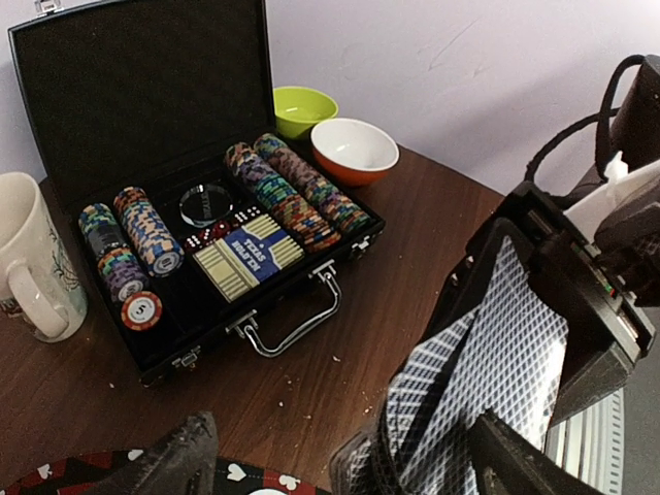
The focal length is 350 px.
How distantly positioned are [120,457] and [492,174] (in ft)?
2.181

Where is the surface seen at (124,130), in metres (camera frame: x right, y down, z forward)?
(-0.234, -0.138, 0.309)

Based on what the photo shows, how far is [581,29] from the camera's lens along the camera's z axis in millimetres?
352

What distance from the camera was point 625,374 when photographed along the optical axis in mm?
103

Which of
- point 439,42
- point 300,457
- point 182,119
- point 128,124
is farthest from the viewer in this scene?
point 439,42

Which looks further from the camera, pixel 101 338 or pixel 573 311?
pixel 101 338

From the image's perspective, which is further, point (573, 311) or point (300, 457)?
point (300, 457)

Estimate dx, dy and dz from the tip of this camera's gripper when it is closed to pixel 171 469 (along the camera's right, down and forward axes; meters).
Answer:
(-0.038, -0.006, -0.033)

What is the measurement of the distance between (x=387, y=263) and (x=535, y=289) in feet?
0.870

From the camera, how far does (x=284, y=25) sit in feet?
1.752

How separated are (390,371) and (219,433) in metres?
0.248

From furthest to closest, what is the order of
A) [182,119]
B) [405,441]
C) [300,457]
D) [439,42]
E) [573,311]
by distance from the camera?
[439,42]
[182,119]
[300,457]
[573,311]
[405,441]

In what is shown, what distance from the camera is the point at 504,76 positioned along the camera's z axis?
0.458 meters

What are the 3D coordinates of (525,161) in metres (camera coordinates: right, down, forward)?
(0.326, -0.169, 0.536)

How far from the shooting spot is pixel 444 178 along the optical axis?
1.733 ft

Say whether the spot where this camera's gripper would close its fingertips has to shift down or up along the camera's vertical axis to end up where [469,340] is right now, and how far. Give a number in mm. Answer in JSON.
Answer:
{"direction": "up", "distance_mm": 29}

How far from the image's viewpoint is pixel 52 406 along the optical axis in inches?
8.34

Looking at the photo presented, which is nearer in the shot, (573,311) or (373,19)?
(573,311)

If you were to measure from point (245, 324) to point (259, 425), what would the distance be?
0.284 feet

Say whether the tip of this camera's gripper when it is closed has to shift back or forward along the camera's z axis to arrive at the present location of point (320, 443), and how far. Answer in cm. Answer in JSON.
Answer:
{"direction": "forward", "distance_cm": 16.7}

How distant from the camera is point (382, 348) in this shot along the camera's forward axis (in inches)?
12.94

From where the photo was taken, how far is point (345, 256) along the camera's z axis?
357 millimetres

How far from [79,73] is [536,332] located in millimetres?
407

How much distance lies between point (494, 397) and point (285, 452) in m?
0.223

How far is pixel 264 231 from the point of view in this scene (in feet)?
1.129

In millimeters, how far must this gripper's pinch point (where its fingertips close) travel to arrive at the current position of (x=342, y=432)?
201

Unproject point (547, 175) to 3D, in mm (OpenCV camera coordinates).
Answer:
(366, -145, 528)
